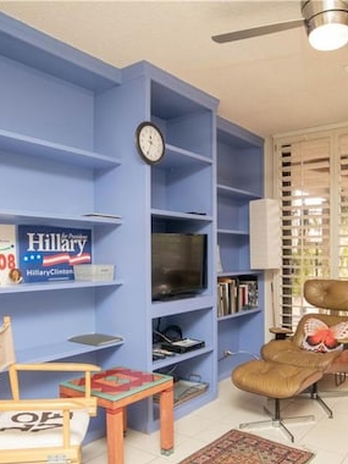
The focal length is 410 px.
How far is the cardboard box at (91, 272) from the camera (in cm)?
272.4
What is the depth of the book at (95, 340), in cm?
274.0
